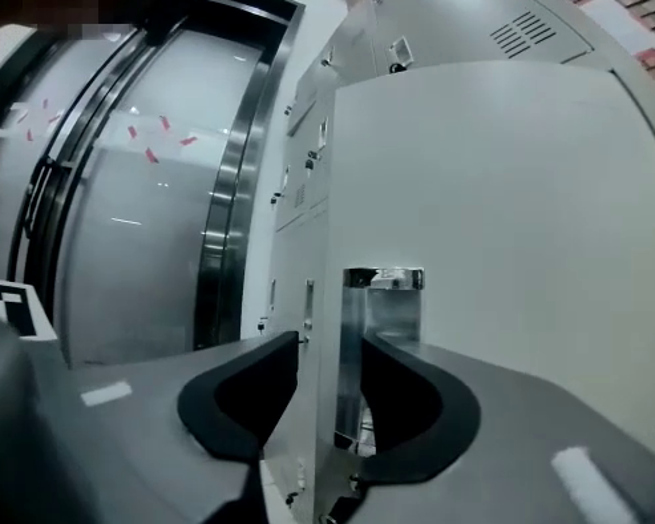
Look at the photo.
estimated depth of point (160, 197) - 731 mm
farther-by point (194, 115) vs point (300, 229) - 271 mm
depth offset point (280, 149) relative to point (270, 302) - 137 mm
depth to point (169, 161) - 753 mm
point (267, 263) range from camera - 748 mm
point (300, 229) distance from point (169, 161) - 818 mm
